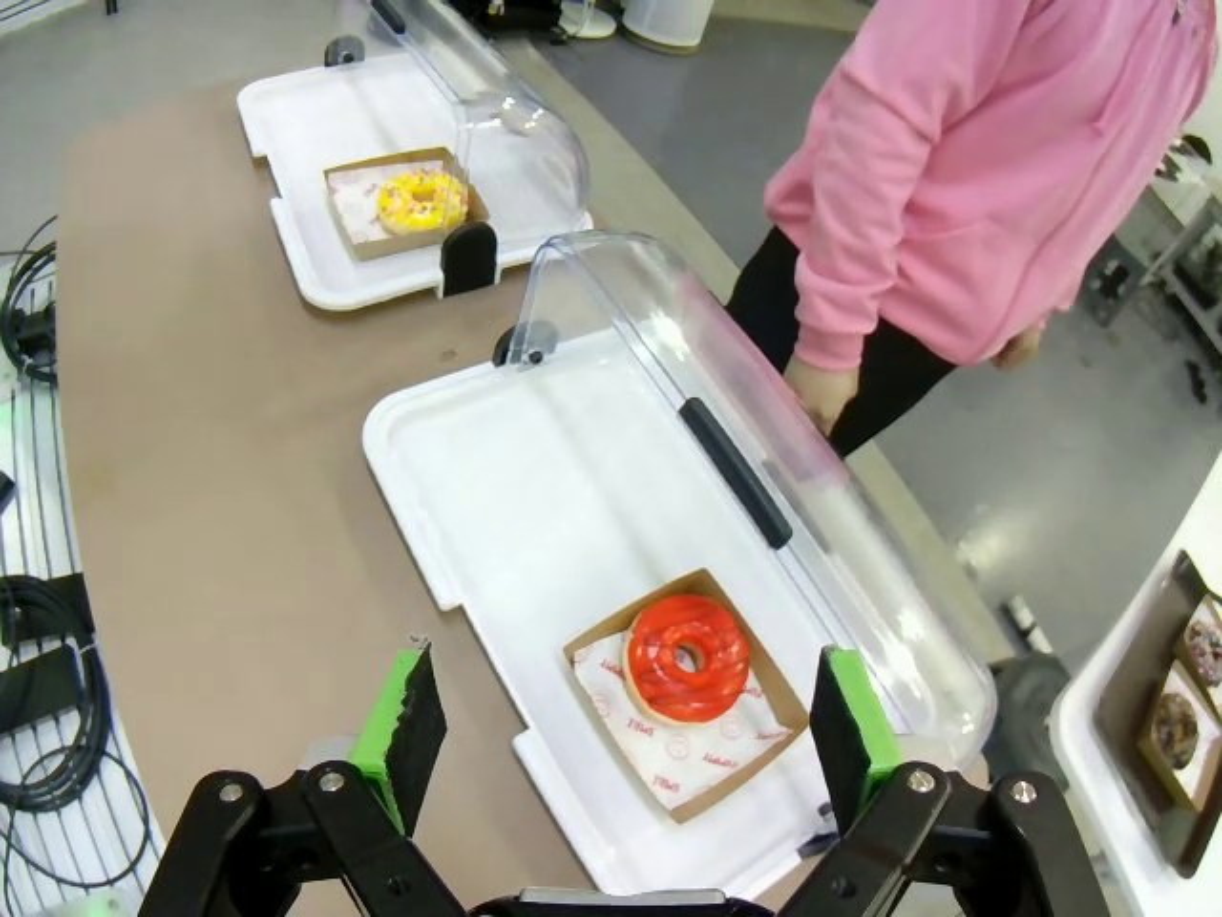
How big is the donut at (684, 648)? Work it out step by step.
True size ≈ 9.1 cm
Edges: (686, 595), (686, 723)
Apparent size = 723 − 595 = 128 px
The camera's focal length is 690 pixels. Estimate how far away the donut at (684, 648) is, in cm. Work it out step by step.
Distance = focal length × true size / apparent size = 690 × 9.1 / 128 = 49.1 cm
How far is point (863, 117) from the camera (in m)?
0.462
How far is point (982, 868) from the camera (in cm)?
8.4
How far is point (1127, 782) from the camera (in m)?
0.550
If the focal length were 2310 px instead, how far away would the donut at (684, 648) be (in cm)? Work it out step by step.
Distance = focal length × true size / apparent size = 2310 × 9.1 / 128 = 164.2 cm
